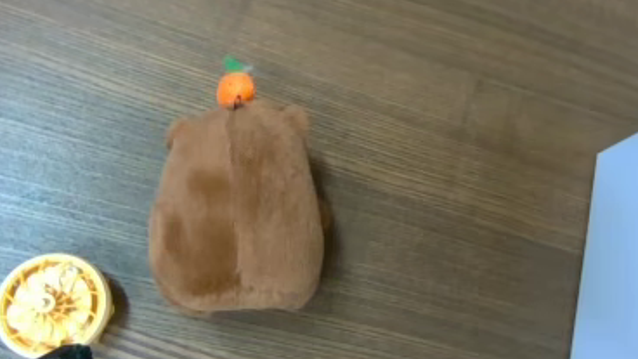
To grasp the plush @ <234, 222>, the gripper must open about 7.8 centimeters.
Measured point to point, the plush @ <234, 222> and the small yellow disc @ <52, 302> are 10.5 centimeters apart.
